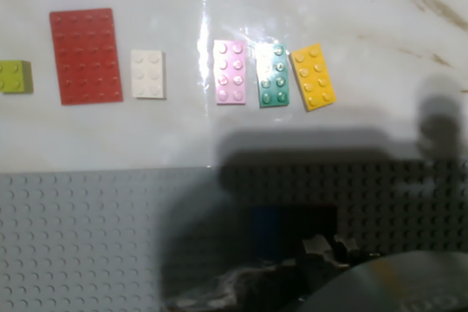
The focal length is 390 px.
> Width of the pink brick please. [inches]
0.6
